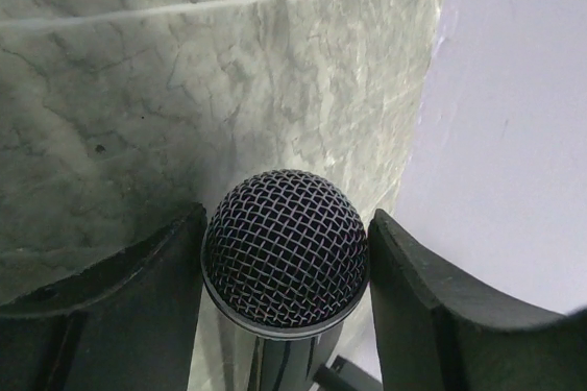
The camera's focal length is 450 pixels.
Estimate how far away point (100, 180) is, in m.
0.108
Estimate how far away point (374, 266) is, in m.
0.128
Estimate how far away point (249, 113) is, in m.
0.150
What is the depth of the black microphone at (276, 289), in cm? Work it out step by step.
Physical size ≈ 4.4 cm
Edge pixels: (220, 309), (368, 259)
Apparent size = √((368 - 220)² + (309 - 259)²) = 156 px
Distance = focal length × physical size / apparent size = 450 × 4.4 / 156 = 12.7 cm
